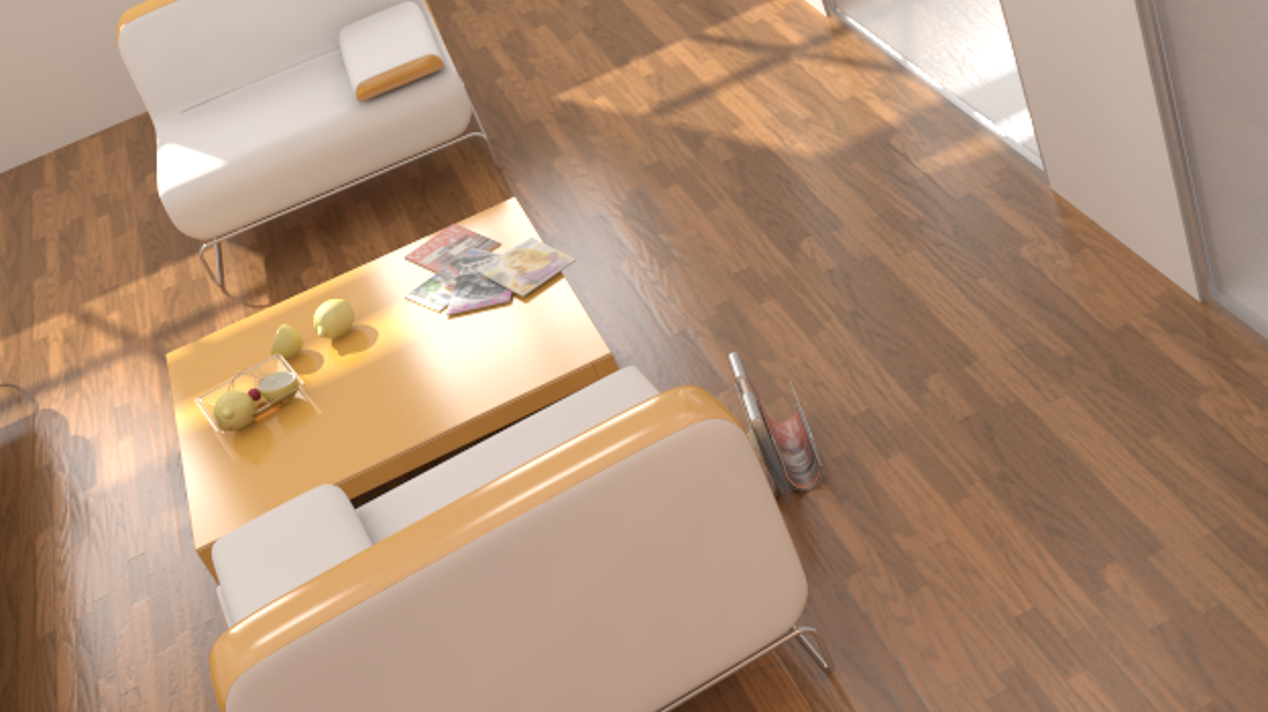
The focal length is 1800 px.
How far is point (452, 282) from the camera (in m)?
4.642
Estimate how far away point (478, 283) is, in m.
4.573
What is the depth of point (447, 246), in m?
4.783
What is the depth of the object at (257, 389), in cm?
437.3
